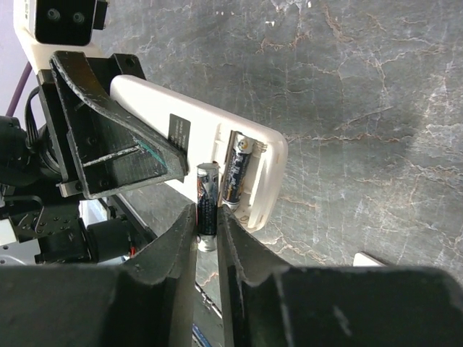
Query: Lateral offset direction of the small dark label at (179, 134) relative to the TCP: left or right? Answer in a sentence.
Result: Aligning the TCP with the small dark label at (179, 134) requires a shift to the left.
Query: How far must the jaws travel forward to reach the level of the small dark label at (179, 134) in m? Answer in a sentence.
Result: To be level with the small dark label at (179, 134), the gripper must still advance 0.044 m.
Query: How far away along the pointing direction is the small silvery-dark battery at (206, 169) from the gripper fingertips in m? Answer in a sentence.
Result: To be level with the small silvery-dark battery at (206, 169), the gripper must still advance 0.006 m.
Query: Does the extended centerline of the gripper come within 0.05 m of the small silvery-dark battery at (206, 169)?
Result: yep
